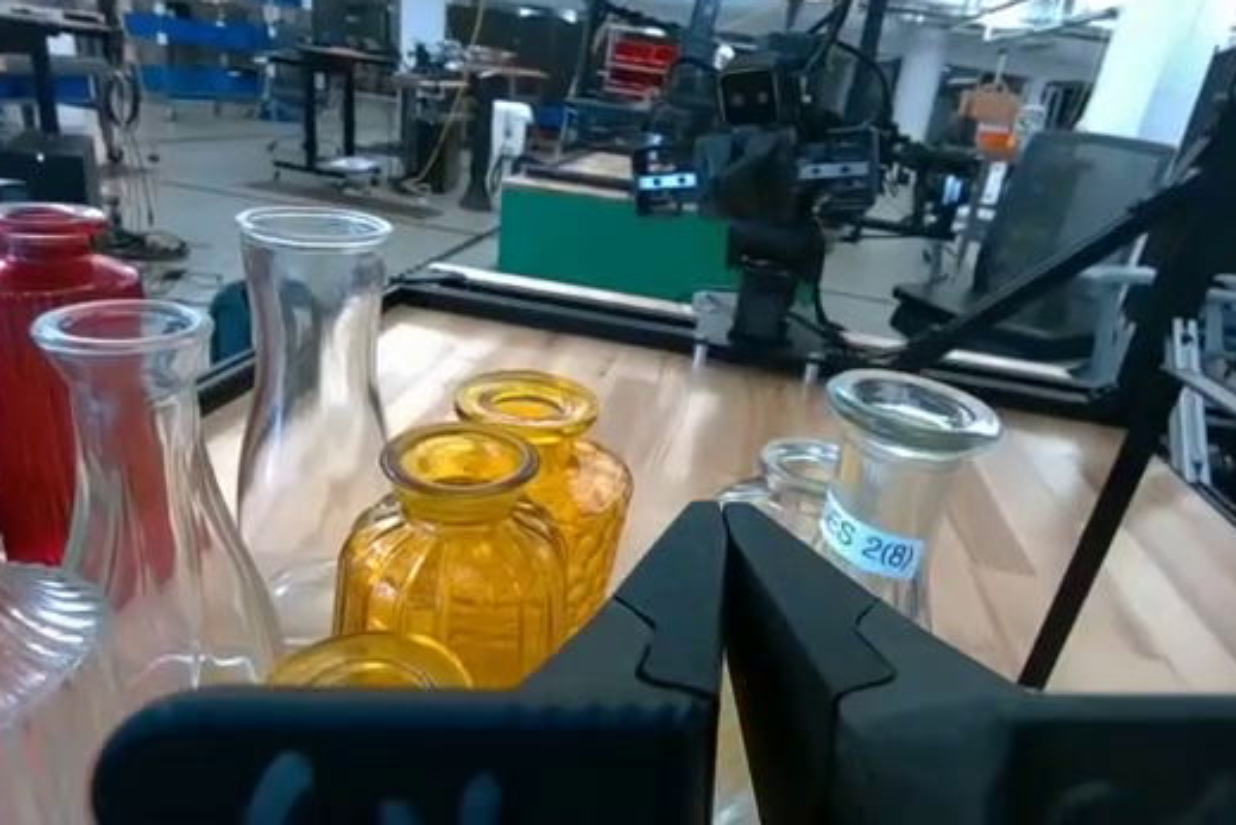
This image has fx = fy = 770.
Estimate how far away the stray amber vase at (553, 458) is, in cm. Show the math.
Actual size ≈ 7.2 cm
Edge pixels: (509, 372), (611, 568)
Size in the image = √((611 − 509)² + (568 − 372)²) = 221 px
Distance = focal length × actual size / size in the image = 770 × 7.2 / 221 = 25.1 cm
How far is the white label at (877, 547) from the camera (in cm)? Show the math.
Actual size ≈ 2.1 cm
Edge pixels: (821, 518), (916, 567)
Size in the image = √((916 − 821)² + (567 − 518)²) = 107 px
Distance = focal length × actual size / size in the image = 770 × 2.1 / 107 = 15.1 cm
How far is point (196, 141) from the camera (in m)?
4.84
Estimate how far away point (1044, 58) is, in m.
3.92
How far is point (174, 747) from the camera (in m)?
0.04
